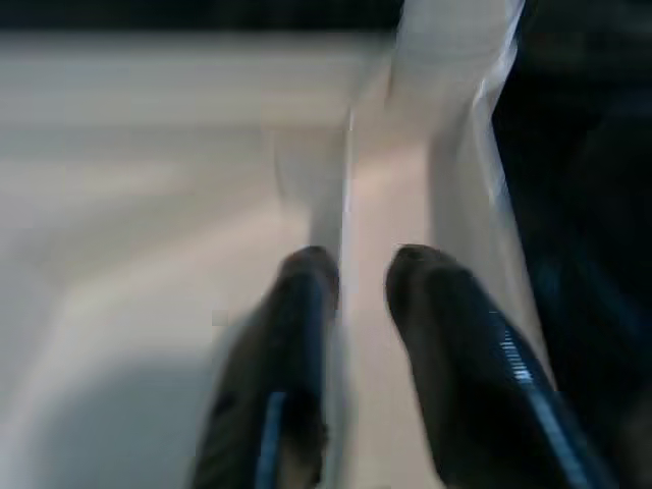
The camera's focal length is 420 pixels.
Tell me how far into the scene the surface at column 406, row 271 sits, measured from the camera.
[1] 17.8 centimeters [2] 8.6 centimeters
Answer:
2
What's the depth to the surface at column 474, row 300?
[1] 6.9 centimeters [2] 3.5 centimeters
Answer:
1
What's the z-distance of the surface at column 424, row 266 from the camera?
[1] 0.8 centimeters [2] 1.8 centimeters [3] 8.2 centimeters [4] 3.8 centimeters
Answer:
3
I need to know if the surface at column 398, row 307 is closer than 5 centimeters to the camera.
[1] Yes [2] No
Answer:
2
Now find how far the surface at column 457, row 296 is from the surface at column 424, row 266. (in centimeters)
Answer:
1.4 centimeters
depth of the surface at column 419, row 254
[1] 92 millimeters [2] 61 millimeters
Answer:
1
